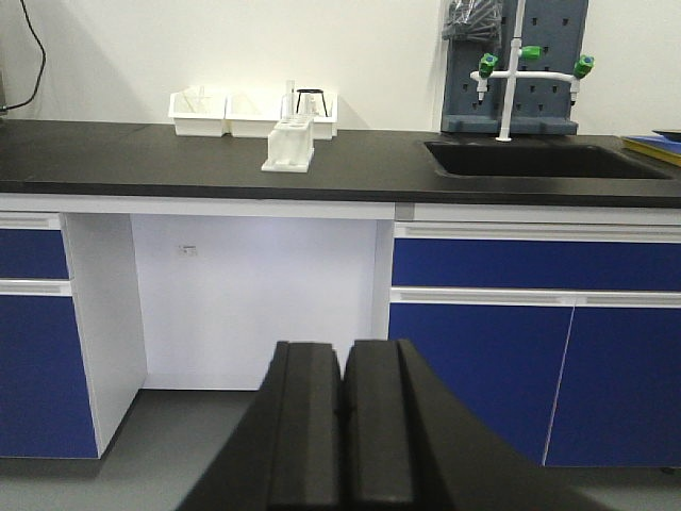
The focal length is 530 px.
> How far back from the lens is the spot at pixel 102,117? Reply in plain English.
The range from the camera to the spot at pixel 102,117 is 1.71 meters.
> How far is the spot at pixel 533,151 located from the spot at pixel 150,82? Reply in plain English.
The Euclidean distance from the spot at pixel 533,151 to the spot at pixel 150,82 measures 1.18 meters.
> Work out how far the spot at pixel 461,217 is from the camera's viewpoint. Reply in plain English.
The z-distance from the camera to the spot at pixel 461,217 is 1.05 meters.
> Depth check: is the spot at pixel 150,82 in front of the spot at pixel 433,198 from the camera's point of view? Answer yes or no.
No.
> Please tell me whether the spot at pixel 507,109 or the spot at pixel 237,207 is farther from the camera. Reply in plain English.
When the spot at pixel 507,109 and the spot at pixel 237,207 are compared by camera distance, the farther is the spot at pixel 507,109.
